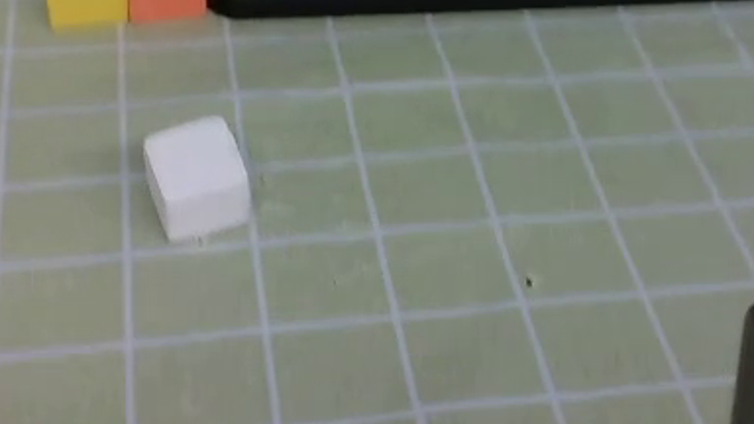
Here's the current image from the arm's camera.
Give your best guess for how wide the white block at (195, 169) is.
About 3.5 cm across.

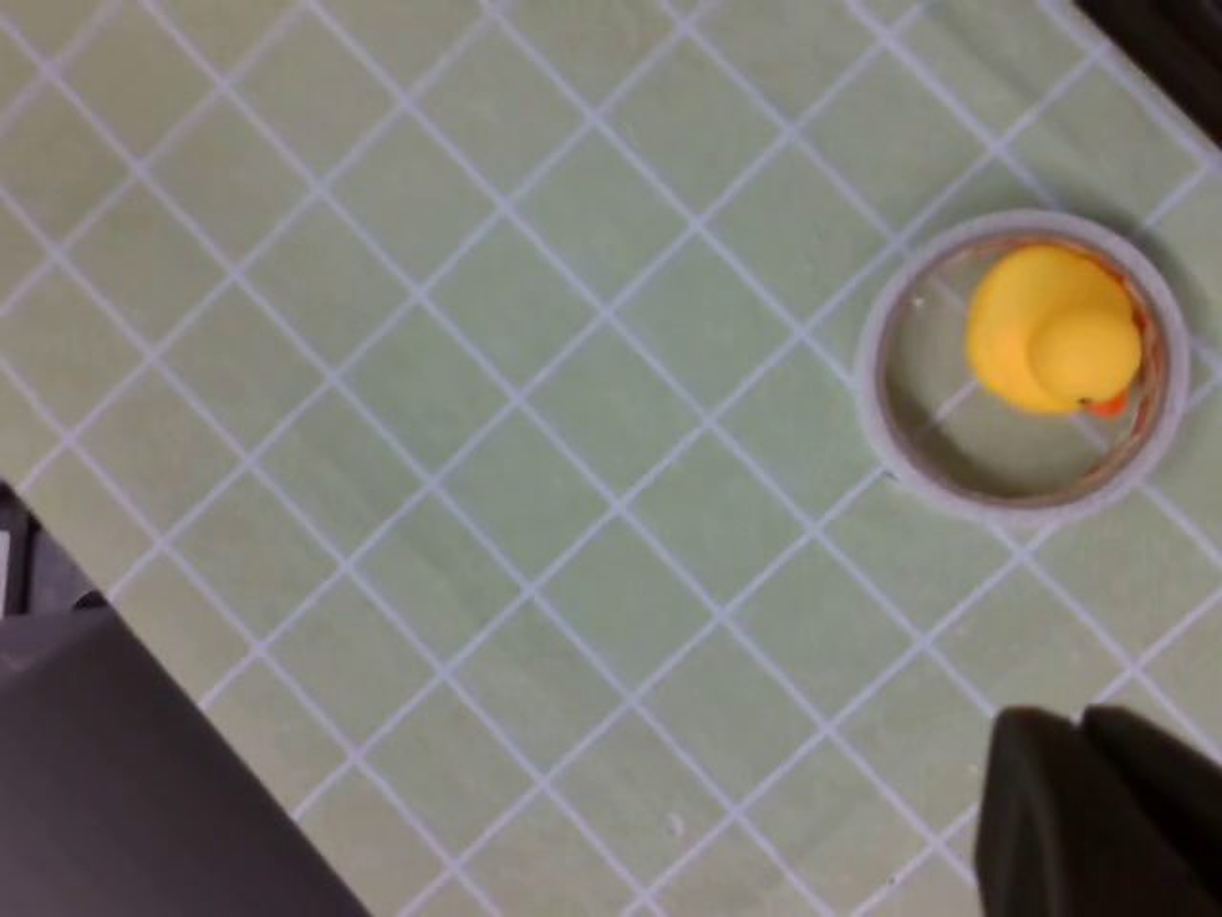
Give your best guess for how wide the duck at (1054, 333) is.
About 4.6 cm across.

